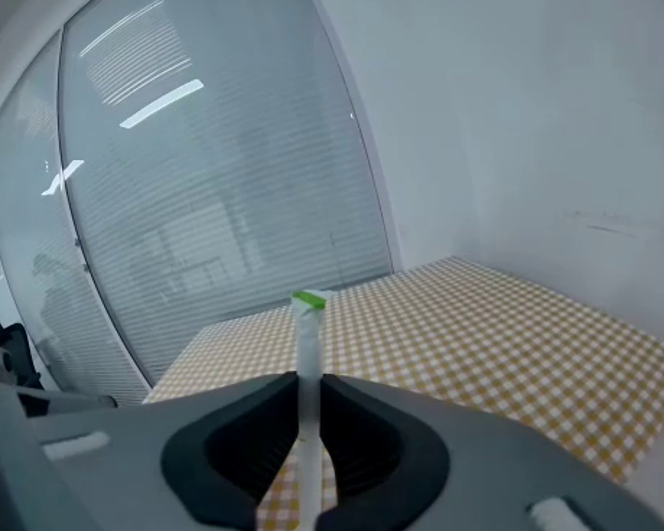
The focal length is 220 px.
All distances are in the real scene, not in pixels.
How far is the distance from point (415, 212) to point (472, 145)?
226 millimetres

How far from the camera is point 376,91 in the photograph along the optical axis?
1.612 ft

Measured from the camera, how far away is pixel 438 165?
53.9cm

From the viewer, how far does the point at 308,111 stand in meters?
0.51

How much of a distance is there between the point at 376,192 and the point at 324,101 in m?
0.28

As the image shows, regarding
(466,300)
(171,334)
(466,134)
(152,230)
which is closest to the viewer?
(466,300)

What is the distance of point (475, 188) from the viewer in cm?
48.6

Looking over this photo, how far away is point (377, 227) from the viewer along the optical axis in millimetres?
603

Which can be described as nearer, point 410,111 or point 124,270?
point 410,111

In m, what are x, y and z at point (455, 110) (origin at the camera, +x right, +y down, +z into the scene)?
(0.294, -0.360, 0.417)

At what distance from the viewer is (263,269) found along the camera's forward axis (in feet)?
1.98

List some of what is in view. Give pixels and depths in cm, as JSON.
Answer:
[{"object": "straw", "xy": [306, 335], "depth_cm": 10.3}]

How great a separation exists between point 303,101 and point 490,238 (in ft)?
1.96

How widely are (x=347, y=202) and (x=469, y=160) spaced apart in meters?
0.33

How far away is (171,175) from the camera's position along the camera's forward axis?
1.678 feet

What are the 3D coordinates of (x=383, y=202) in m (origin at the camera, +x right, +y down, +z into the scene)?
(0.140, -0.170, 0.577)

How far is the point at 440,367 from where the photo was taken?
25.4 cm

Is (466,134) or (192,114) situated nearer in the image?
(466,134)
